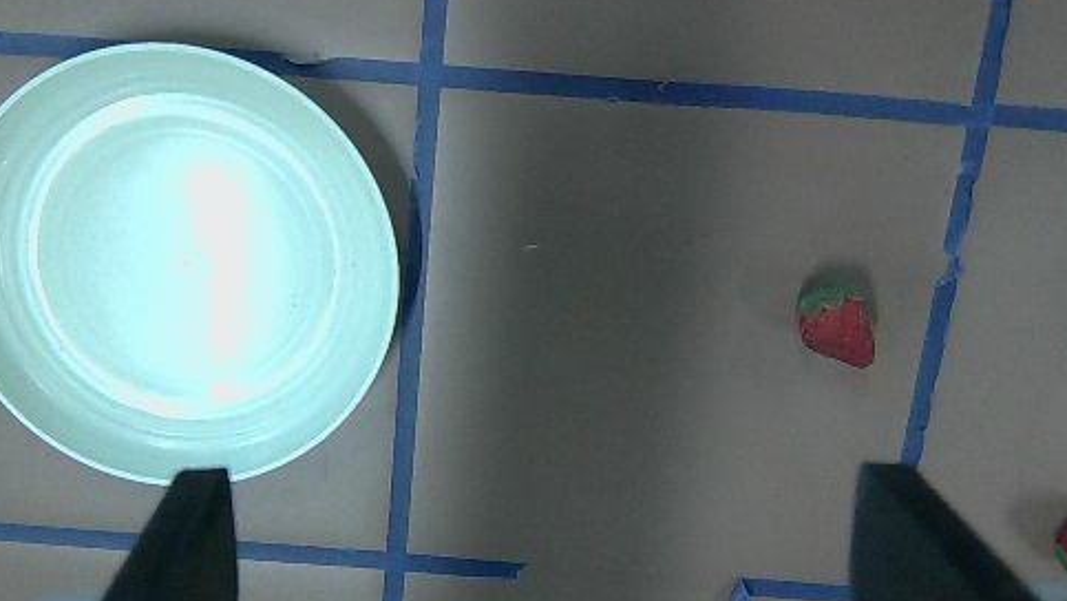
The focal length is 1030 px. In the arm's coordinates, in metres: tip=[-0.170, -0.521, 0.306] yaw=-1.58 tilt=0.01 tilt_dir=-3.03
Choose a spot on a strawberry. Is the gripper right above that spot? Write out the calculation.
Strawberry: pixel (833, 312)
Spot straight below the gripper: (507, 189)
Error right in the image ≈ 0.137 m
Error up in the image ≈ -0.051 m
Image right, in the arm's axes = (cos(yaw), sin(yaw)) = (cos(-1.58), sin(-1.58)) = (-0.009, -1.000)
Image up, in the arm's axes = (-sin(yaw), cos(yaw)) = (1.000, -0.009)
Move = error right * image right + error up * image up = 0.137 * (-0.009, -1.000) + (-0.051) * (1.000, -0.009) = (-0.052, -0.137) m
Goal = tip + move = (-0.170, -0.521) + (-0.052, -0.137) = (-0.222, -0.658) m
Distance to move = sqrt((-0.052)^2 + (-0.137)^2) = 0.147 m
Lined up (within 0.02 m)? 0.147 >= 0.02, so no
